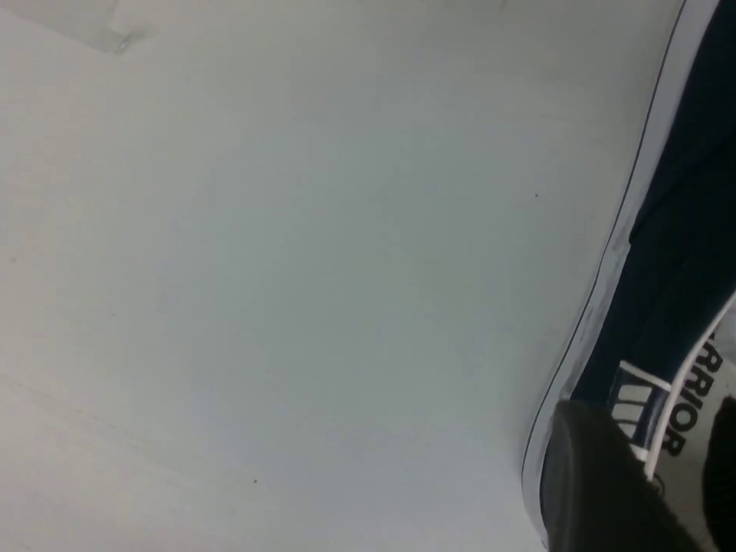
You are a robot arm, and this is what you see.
**Tell me the distance from the viewpoint to pixel (128, 415). A rough figure will do. Write numbers in words.**
two hundred thirty-four millimetres

**What distance separates pixel (134, 253) from the camera? A rough figure will do. Write numbers in words.**
two hundred twenty-nine millimetres

**Determine whether pixel (378, 430) is positioned at a distance of less than 400 millimetres from the camera.**
yes

